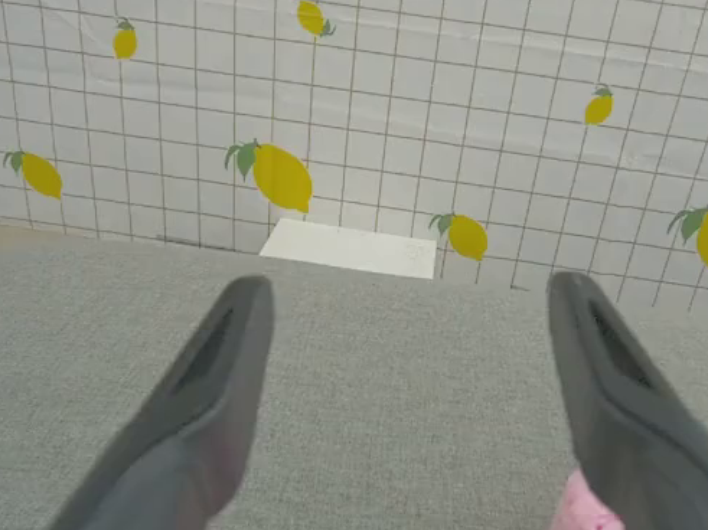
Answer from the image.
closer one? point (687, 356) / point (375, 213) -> Point (687, 356) is closer to the camera.
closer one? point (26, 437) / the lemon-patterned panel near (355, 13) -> Point (26, 437) is closer to the camera.
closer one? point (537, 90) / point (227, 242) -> Point (537, 90) is closer to the camera.
